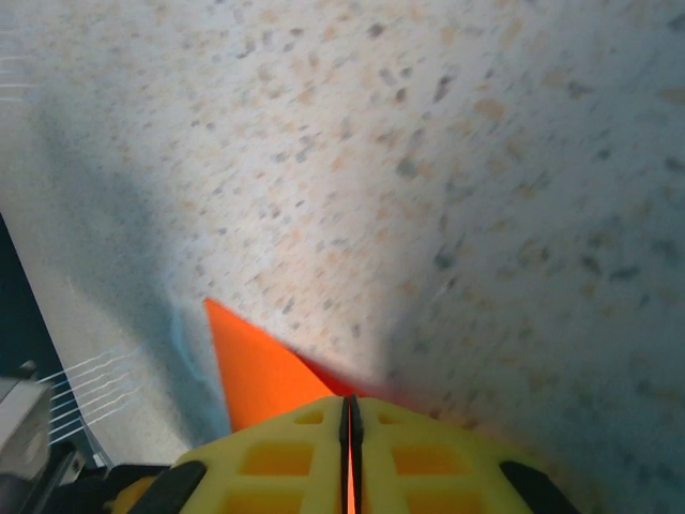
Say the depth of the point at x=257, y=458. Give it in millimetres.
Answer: about 69 mm
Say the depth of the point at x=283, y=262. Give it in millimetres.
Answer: about 110 mm
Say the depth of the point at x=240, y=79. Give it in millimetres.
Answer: about 98 mm
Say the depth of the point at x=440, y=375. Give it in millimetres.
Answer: about 83 mm
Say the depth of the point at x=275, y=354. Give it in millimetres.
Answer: about 128 mm
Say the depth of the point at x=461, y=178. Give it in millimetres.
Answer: about 66 mm
